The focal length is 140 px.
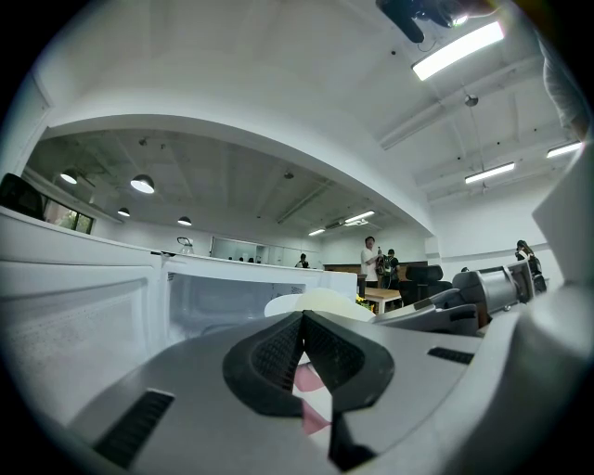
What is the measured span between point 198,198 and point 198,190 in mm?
512

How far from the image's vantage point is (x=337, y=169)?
4.820 feet

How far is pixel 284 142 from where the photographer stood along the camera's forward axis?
1.196 metres

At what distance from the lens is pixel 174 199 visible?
397.5 cm

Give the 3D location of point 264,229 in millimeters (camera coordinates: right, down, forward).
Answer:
(-1338, -386, 5259)

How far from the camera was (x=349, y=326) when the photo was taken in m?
0.075

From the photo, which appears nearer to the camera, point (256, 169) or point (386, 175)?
point (386, 175)

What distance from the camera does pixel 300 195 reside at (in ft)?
12.992

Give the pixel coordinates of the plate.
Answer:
(320, 301)

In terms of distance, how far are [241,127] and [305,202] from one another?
3.310 meters

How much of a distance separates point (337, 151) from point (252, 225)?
4224 millimetres

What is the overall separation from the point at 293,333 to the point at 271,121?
1.696 metres

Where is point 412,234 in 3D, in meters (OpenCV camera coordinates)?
(3.578, -0.172, 3.721)

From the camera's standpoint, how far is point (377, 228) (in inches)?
184.58

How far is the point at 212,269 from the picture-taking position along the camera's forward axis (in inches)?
8.63

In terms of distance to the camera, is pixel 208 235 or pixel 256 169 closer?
pixel 256 169

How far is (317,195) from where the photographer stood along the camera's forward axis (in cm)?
386.2

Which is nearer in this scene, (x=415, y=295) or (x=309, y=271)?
(x=309, y=271)
